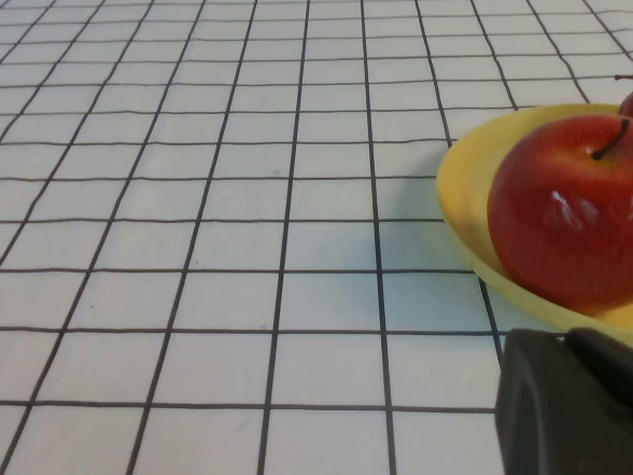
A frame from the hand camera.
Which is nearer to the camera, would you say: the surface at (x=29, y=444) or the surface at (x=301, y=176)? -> surface at (x=29, y=444)
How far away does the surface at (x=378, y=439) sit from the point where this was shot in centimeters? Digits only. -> 25
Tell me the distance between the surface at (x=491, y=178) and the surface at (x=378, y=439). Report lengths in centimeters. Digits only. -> 18
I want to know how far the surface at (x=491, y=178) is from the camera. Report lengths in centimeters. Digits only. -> 37
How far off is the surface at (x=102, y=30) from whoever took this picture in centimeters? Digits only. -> 56
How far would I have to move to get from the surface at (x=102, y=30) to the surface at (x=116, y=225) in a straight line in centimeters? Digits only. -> 28
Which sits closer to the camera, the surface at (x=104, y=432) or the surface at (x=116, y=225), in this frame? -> surface at (x=104, y=432)
